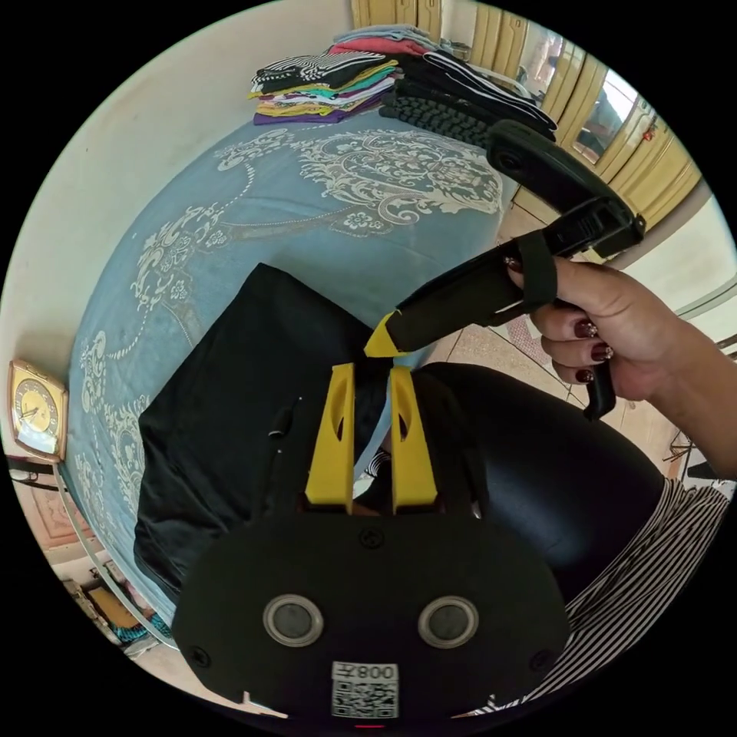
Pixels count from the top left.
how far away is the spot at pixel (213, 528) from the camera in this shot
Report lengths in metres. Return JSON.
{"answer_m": 0.178}
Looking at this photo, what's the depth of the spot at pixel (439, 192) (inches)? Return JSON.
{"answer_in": 9.5}
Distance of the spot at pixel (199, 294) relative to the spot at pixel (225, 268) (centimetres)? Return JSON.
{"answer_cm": 5.3}
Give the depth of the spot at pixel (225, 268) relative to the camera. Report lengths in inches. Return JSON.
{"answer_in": 9.3}
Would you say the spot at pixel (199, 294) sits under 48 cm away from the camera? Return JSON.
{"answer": true}
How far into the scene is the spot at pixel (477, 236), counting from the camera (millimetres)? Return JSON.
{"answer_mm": 235}
